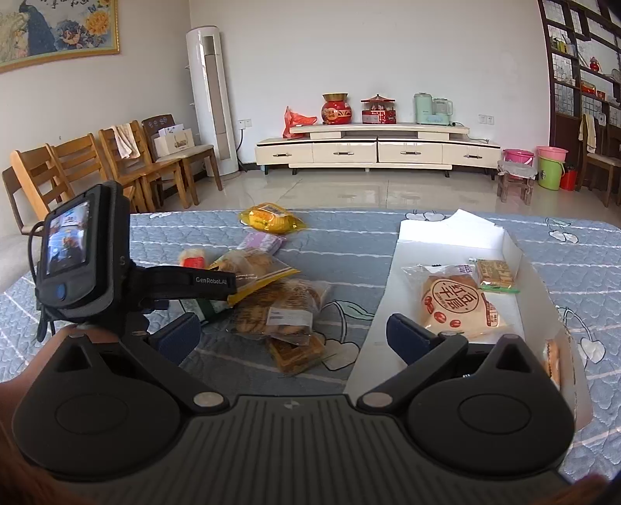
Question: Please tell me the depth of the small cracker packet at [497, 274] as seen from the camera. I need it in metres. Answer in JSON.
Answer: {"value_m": 0.260}

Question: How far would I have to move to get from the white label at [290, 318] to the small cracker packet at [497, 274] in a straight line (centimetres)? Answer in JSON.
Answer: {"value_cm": 23.1}

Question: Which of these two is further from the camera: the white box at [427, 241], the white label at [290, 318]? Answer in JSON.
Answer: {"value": "white box"}

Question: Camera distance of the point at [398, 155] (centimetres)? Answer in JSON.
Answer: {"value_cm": 219.0}

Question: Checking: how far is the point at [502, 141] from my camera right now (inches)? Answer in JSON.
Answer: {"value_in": 78.1}

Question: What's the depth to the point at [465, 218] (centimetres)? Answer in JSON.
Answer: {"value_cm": 33.6}

